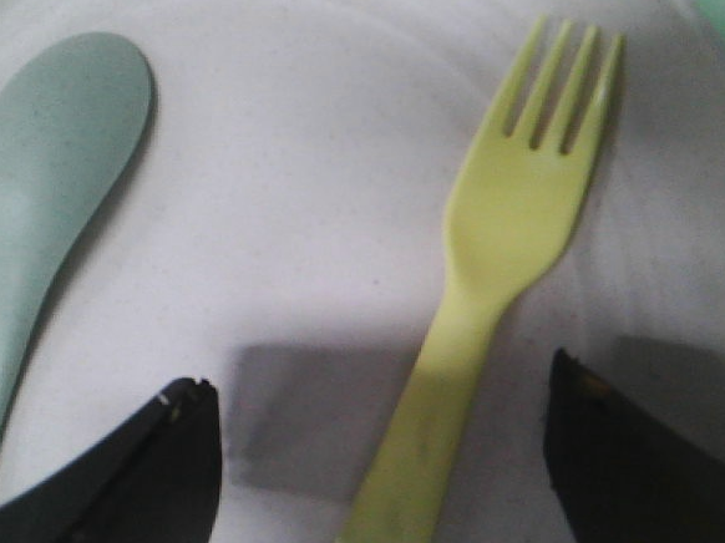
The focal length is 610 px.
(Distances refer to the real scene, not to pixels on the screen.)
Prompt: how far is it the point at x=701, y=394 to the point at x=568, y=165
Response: Somewhere around 48 millimeters.

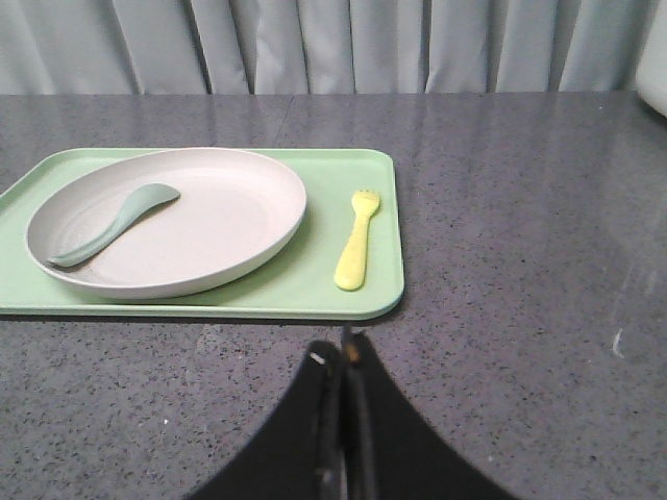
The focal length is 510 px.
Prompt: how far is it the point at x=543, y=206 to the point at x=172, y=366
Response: Somewhere around 347 millimeters.

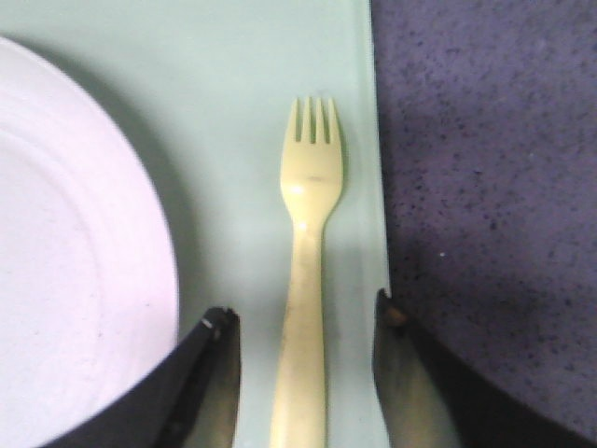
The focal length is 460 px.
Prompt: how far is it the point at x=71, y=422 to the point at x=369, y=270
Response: Somewhere around 132 millimeters.

